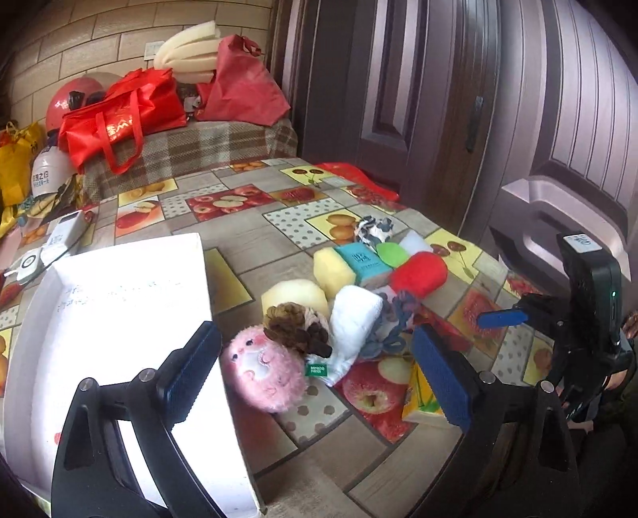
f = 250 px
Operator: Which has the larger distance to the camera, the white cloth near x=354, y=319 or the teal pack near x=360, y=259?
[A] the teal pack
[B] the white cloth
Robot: [A] the teal pack
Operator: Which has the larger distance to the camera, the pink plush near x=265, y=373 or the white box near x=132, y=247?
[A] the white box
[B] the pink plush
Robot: [A] the white box
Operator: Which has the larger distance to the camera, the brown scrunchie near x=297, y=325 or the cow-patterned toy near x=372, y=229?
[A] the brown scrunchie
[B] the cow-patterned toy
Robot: [B] the cow-patterned toy
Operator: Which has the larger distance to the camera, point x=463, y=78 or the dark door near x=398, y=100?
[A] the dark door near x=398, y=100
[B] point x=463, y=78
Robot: [A] the dark door near x=398, y=100
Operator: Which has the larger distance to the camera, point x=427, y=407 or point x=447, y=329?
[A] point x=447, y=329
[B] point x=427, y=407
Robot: [A] point x=447, y=329
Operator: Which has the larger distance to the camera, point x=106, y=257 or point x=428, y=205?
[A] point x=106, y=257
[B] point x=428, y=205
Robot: [B] point x=428, y=205
